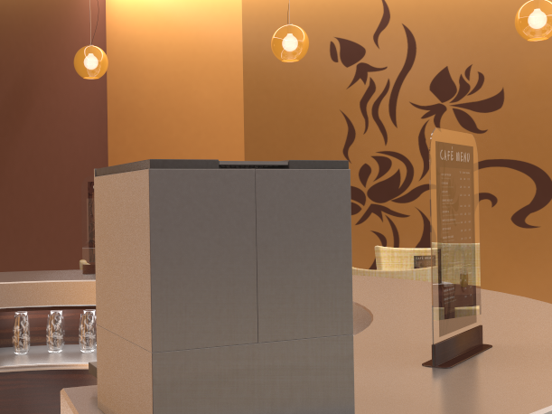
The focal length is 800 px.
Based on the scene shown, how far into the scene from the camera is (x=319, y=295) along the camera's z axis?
39.7 inches

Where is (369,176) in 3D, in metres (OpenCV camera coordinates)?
(0.86, -0.28, 7.45)

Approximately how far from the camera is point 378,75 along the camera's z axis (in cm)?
742

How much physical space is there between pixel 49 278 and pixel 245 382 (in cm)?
234

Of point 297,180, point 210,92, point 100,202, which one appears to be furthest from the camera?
point 210,92

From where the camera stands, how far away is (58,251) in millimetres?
7327

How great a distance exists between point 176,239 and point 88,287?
2245mm

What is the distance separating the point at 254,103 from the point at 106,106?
1629mm

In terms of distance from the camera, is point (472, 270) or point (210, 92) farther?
point (210, 92)

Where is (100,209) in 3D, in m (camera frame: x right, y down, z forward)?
(-0.24, 0.00, 1.09)

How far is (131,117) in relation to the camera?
8.19 m

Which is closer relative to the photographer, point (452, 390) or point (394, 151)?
point (452, 390)

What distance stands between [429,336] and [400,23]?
6.01m

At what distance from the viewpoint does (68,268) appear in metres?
7.49

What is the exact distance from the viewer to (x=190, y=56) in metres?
7.98

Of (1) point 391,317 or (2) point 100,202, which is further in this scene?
(1) point 391,317

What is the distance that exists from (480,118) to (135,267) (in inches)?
258

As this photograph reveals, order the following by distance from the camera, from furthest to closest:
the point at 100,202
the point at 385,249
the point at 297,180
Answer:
the point at 385,249, the point at 100,202, the point at 297,180

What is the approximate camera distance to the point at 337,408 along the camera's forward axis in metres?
1.02

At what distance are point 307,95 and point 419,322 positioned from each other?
5846 millimetres

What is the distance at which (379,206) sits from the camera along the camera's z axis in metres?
7.42

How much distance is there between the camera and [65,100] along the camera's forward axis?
7483 millimetres

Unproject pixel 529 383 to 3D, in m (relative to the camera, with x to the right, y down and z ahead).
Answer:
(0.39, 0.27, 1.28)
